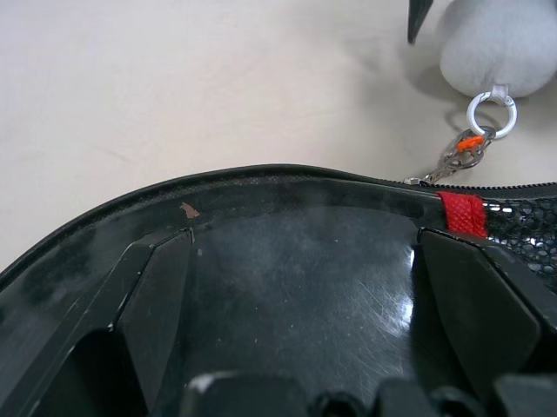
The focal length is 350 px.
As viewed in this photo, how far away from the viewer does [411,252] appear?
0.102 meters

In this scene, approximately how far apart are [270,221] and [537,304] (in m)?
0.070

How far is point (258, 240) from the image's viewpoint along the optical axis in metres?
0.106

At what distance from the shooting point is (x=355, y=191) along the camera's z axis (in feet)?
0.361

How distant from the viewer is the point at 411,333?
9.1 centimetres

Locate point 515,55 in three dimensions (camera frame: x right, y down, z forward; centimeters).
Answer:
(8.9, -5.9, 12.7)

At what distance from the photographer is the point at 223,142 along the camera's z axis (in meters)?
0.148

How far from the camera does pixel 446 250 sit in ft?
0.293

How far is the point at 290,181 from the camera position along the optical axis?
11.2 centimetres

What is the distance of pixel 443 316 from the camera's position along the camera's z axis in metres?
0.089

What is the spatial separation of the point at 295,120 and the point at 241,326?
9.6 cm

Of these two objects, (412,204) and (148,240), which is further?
(412,204)

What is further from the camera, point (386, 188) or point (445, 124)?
point (445, 124)

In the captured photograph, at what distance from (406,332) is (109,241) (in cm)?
9.1

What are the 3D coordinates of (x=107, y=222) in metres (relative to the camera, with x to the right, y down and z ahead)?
(-0.054, 0.004, 0.108)

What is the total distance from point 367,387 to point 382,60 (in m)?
0.157

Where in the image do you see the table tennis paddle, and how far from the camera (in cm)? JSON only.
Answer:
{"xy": [296, 287], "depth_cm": 9.9}

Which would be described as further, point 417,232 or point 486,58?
point 486,58
